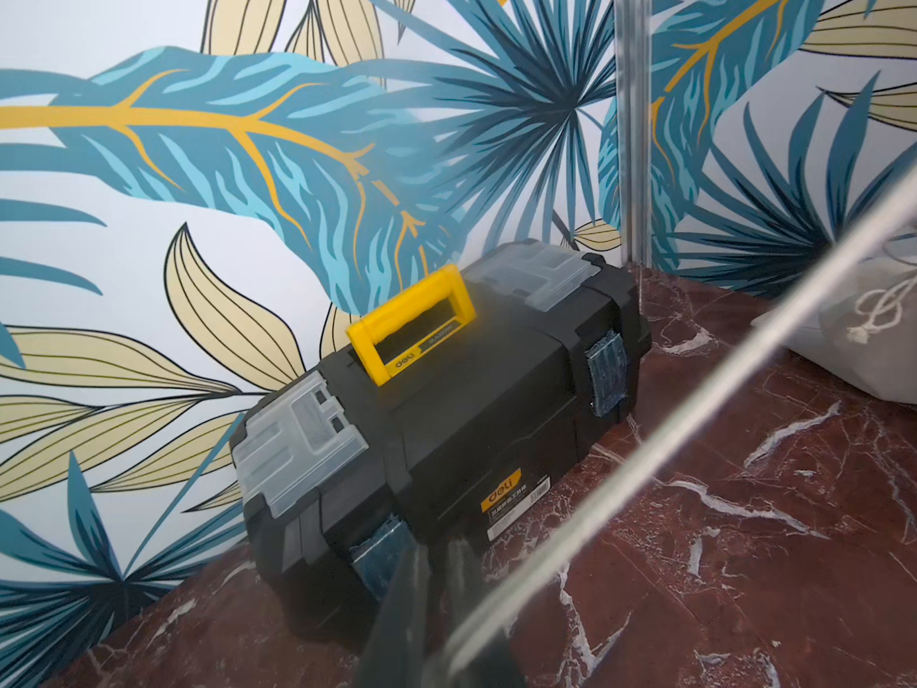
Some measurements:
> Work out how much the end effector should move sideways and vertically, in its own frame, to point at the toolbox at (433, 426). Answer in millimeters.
1 to the left, 104 down
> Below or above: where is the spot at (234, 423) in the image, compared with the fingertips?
above
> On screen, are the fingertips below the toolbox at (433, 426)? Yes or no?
yes
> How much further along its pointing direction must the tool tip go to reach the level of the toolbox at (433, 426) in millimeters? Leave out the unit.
181
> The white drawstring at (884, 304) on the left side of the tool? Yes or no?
no
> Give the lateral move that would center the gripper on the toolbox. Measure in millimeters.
1 to the left
